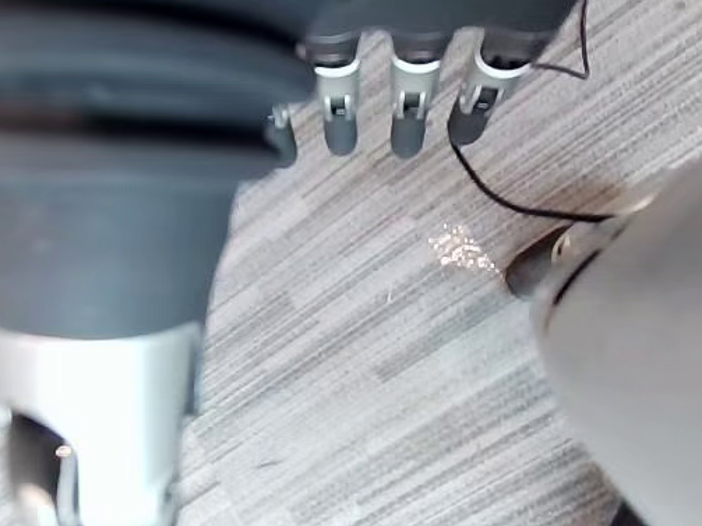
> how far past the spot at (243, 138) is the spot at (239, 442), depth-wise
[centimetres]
55.0
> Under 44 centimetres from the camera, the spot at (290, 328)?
No.
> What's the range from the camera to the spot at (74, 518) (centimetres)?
9.2
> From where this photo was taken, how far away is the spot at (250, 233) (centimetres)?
60.7
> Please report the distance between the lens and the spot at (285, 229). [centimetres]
59.3
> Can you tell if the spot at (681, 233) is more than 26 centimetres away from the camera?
No.
